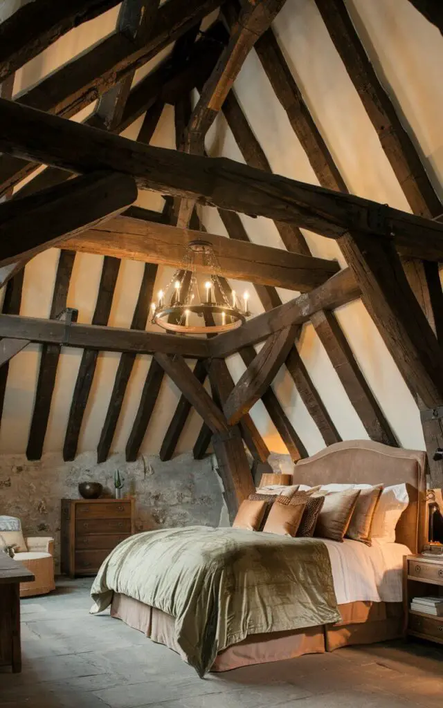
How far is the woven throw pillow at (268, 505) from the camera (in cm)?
486.3
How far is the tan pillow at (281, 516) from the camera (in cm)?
444.9
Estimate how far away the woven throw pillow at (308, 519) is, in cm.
440.6
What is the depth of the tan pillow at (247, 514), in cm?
482.4
